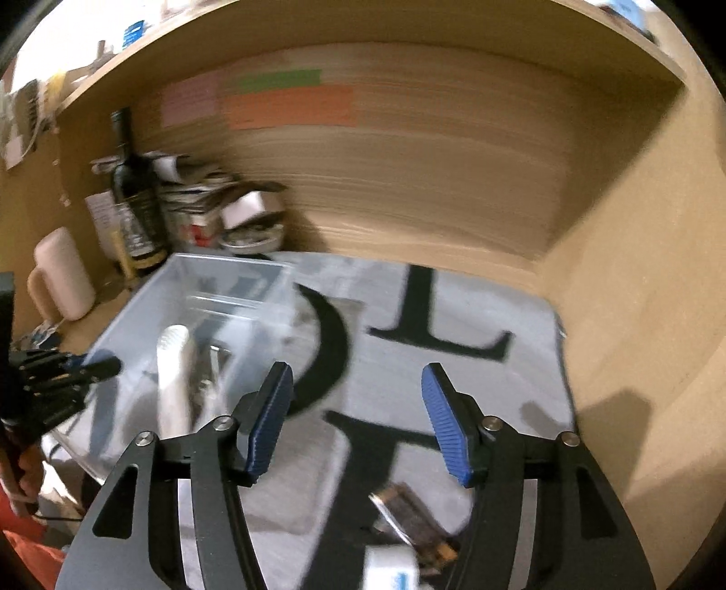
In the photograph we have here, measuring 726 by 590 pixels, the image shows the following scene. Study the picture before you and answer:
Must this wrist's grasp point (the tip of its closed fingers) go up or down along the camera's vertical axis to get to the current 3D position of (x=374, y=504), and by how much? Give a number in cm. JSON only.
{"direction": "down", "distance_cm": 11.8}

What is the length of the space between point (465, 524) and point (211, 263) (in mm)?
359

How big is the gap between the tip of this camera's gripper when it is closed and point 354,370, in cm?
15.0

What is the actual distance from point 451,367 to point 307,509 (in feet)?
0.644

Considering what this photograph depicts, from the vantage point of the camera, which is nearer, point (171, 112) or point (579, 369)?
point (579, 369)

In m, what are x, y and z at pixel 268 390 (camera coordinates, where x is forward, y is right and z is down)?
(0.089, -0.030, 0.030)

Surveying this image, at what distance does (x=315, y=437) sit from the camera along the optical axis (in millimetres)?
218

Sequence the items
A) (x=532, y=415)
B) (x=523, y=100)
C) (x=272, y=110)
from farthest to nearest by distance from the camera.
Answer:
(x=272, y=110), (x=523, y=100), (x=532, y=415)

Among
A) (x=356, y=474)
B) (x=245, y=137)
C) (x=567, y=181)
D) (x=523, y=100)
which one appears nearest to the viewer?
(x=356, y=474)

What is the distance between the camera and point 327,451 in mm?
208

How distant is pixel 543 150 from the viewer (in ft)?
0.917

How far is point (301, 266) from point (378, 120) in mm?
238

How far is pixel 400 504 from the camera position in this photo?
0.165 m

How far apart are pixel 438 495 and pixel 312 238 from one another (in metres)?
0.415

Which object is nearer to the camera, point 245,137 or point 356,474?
point 356,474

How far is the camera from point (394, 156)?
355 millimetres

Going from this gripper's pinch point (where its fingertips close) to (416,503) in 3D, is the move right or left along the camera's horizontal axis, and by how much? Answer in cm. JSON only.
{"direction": "right", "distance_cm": 4.5}

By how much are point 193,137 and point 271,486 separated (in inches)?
21.62

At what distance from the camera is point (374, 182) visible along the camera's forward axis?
38.7 centimetres

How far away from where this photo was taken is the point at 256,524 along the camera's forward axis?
15.2 cm

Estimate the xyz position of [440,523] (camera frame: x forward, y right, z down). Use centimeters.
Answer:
(15.5, 6.4, 16.8)

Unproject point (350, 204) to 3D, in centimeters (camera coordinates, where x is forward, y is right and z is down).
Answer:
(41.7, -0.8, -15.1)

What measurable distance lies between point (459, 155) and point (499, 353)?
10.38 inches

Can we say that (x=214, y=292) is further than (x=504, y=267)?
No

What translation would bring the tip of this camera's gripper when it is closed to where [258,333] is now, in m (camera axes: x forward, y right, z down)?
(0.108, -0.087, -0.008)

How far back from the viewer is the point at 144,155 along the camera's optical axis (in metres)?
0.271

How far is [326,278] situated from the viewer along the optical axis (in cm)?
38.6
